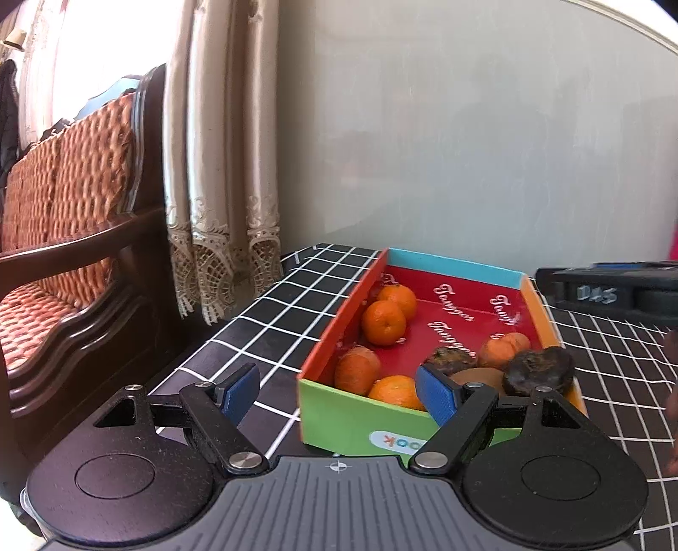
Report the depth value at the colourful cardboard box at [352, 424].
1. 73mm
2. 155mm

2.

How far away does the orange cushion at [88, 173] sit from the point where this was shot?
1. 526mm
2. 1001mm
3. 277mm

1.

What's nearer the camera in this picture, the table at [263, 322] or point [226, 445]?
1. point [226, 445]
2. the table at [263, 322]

1.

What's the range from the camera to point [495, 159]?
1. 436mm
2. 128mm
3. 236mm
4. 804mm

1.

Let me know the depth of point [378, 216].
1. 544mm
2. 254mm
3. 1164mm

1.

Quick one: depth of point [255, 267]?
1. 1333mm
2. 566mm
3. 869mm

2.

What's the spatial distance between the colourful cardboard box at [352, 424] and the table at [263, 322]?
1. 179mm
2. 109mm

1.

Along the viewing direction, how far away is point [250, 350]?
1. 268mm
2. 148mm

1.

